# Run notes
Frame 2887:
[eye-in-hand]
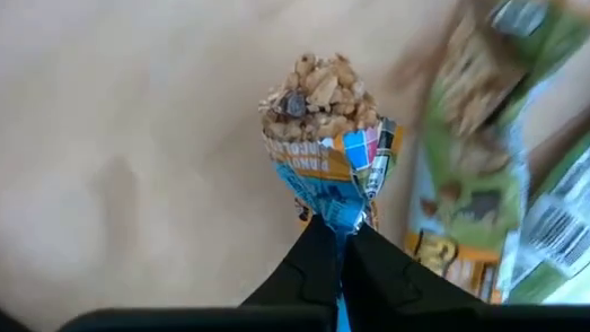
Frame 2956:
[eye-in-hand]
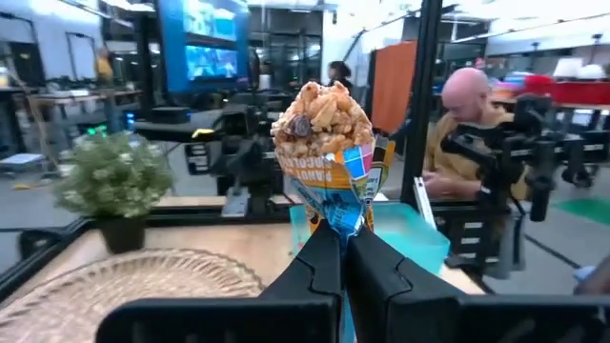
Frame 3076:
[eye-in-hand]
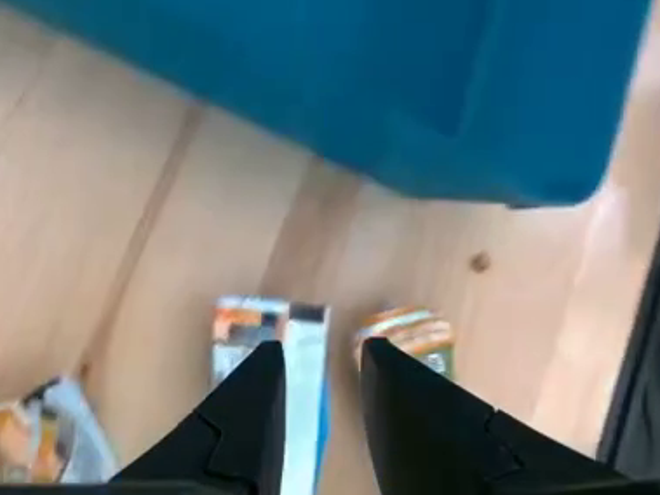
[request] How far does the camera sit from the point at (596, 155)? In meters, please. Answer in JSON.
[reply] {"result_m": 0.182}
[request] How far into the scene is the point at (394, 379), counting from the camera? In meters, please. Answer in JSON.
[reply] {"result_m": 0.088}
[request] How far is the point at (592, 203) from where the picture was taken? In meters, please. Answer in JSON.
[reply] {"result_m": 0.275}
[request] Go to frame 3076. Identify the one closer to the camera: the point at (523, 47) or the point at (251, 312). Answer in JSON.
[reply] {"result": "point at (251, 312)"}
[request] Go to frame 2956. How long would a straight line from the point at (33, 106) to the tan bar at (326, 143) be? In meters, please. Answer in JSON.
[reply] {"result_m": 4.659}
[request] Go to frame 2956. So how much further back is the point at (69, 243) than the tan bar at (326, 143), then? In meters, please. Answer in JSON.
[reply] {"result_m": 0.490}
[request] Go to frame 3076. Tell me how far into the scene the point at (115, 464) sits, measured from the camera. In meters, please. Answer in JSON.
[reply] {"result_m": 0.173}
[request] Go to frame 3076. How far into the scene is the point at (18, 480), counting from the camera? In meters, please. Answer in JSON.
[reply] {"result_m": 0.154}
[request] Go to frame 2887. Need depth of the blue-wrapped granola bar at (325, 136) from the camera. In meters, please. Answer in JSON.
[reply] {"result_m": 0.086}
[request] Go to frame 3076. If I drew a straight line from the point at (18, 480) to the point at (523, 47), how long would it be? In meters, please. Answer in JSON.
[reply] {"result_m": 0.233}
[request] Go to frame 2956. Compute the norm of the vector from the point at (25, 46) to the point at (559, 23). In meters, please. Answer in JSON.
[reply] {"result_m": 6.788}
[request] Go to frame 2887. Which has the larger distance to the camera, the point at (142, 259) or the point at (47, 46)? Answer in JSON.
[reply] {"result": "point at (142, 259)"}
